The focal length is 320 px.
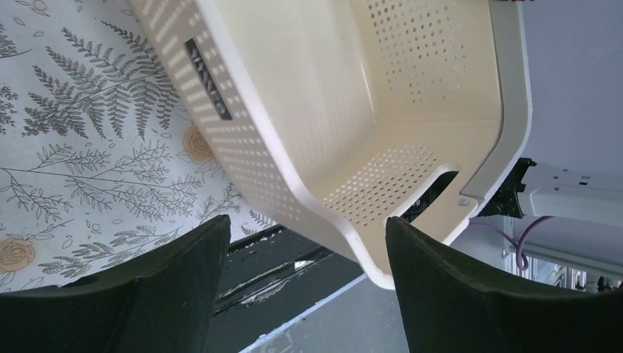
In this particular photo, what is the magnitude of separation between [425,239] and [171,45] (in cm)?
21.1

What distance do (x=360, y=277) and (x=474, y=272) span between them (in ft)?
1.362

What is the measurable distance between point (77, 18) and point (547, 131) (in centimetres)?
83.4

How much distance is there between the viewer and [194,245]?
0.103m

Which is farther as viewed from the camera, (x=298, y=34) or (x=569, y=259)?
(x=569, y=259)

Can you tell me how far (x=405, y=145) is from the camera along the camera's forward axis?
1.305 ft

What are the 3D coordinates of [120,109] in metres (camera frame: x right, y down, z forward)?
(-0.170, -0.063, 0.276)

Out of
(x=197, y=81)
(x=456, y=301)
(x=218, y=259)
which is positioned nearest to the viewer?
(x=456, y=301)

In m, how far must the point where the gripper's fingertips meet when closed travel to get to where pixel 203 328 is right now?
0.063

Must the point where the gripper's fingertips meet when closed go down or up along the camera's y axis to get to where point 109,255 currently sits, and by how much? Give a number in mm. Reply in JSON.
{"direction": "down", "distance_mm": 49}

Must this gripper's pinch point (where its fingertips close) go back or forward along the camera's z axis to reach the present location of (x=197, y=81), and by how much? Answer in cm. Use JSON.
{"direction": "forward", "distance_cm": 6.8}

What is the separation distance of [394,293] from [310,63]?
392 mm

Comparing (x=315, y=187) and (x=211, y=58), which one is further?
(x=315, y=187)

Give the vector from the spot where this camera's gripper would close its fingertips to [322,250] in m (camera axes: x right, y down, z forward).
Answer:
(0.015, 0.077, 0.280)

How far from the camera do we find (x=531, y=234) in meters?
0.774

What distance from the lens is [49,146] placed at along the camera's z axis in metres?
0.250

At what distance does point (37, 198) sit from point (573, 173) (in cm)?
57.6

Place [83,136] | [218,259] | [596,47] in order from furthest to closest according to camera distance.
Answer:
[596,47], [83,136], [218,259]

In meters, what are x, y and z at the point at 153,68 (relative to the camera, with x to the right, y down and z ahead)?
(-0.147, -0.103, 0.288)

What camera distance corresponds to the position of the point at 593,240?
2.218 ft

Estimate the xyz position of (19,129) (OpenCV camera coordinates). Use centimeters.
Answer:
(-22.5, -3.8, 23.9)

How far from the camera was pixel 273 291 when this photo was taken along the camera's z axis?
1.265 ft

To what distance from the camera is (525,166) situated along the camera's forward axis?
44.3 centimetres

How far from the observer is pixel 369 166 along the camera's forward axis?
402mm

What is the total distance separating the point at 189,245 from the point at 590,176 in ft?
1.575

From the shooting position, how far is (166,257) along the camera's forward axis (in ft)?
0.298
